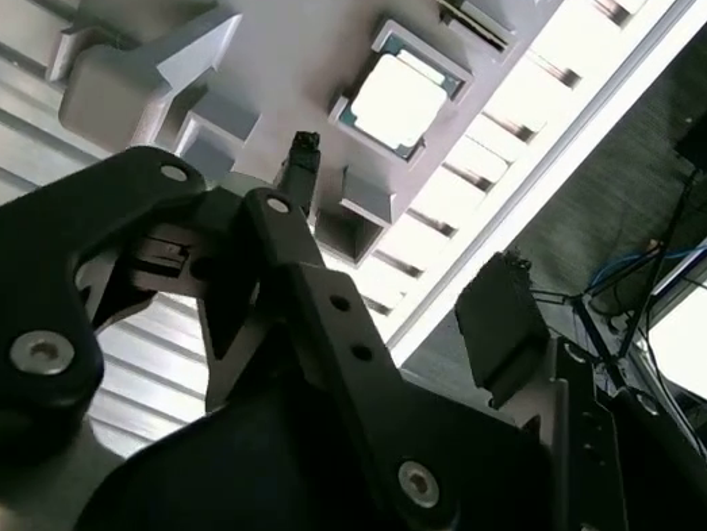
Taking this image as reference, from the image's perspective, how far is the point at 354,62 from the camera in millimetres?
297

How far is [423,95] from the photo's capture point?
0.953ft

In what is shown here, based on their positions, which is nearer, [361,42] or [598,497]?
[598,497]

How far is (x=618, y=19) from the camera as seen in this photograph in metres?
0.288

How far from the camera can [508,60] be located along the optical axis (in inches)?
11.51

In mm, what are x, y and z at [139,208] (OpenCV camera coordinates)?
(-36, -10, 92)

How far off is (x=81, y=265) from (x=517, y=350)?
0.097m

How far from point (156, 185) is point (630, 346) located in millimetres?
1164

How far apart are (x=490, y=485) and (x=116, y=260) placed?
2.91 inches

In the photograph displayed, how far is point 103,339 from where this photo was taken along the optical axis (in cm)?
42.4

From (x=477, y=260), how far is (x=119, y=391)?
31.5cm

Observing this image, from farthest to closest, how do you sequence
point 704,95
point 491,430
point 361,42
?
point 704,95 > point 361,42 > point 491,430

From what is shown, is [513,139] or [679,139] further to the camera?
[679,139]

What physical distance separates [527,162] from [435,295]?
0.115m

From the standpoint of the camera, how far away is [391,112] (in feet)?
0.974

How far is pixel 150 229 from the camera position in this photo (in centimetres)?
9.7

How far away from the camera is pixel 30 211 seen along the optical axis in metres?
0.079

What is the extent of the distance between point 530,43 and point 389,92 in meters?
0.081

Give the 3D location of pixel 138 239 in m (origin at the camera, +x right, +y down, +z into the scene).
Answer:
(-0.039, -0.005, 0.097)

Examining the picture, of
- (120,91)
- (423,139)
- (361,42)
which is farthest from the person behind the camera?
(423,139)

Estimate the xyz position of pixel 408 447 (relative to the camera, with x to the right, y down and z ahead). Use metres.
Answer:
(0.007, 0.023, 0.068)

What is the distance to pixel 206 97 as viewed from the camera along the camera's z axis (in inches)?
11.77

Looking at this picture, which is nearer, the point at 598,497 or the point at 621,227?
the point at 598,497
